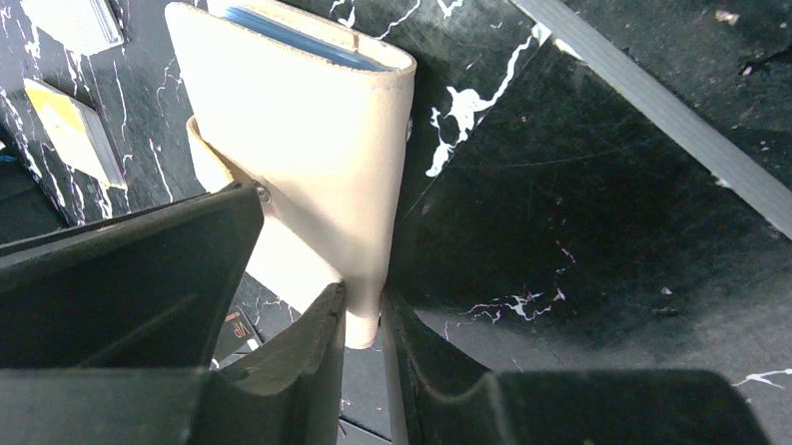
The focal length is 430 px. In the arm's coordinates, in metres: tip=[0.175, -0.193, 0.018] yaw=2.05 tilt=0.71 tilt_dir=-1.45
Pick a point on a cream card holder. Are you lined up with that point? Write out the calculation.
Cream card holder: at (298, 122)
Where the gripper would land if lowered vertically: (362, 294)
Offset right in the picture ≈ -0.011 m
Offset up in the picture ≈ 0.063 m
Picture right, in the arm's axes = (cos(yaw), sin(yaw)) = (cos(2.05), sin(2.05)) = (-0.461, 0.887)
Picture up, in the arm's axes = (-sin(yaw), cos(yaw)) = (-0.887, -0.461)
Move = offset right · picture right + offset up · picture up = -0.011 · (-0.461, 0.887) + 0.063 · (-0.887, -0.461) = (-0.051, -0.039) m
New position = tip + move = (0.175, -0.193) + (-0.051, -0.039) = (0.124, -0.232) m
Length of the move = √((-0.051)² + (-0.039)²) = 0.064 m
Lined up (within 0.02 m)? 0.064 ≥ 0.02, so no
